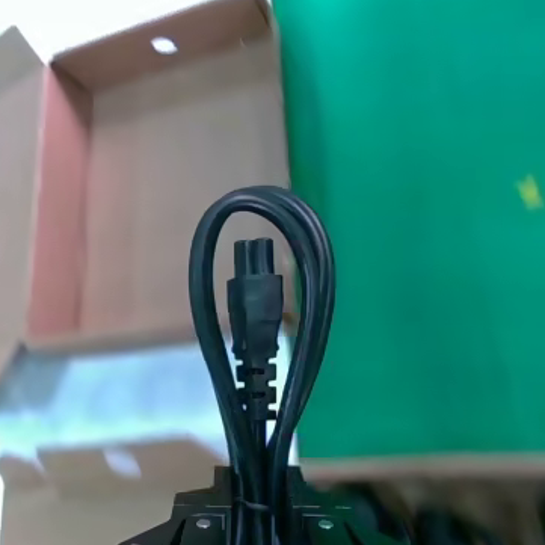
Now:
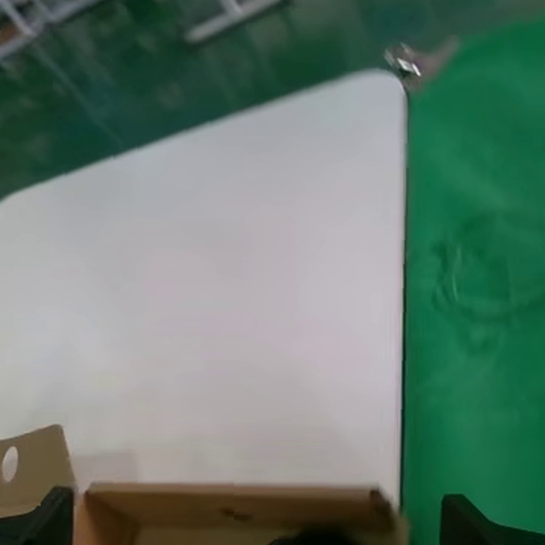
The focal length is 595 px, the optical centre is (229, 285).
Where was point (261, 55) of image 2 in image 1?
out of view
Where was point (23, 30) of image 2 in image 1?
out of view
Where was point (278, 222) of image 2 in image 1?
out of view
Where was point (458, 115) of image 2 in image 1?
out of view
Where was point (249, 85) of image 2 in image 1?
out of view
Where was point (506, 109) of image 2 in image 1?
out of view
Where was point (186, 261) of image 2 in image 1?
out of view
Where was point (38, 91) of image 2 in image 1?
out of view
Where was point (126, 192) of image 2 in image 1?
out of view
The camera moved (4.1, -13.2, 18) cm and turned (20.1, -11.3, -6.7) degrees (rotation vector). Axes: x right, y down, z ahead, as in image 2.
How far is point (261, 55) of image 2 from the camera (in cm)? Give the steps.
Match in image 1: out of view, so can't triangulate
Estimated depth ≈ 238.7 cm
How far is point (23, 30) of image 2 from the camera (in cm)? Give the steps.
Match in image 1: out of view, so can't triangulate
Estimated depth ≈ 377.0 cm
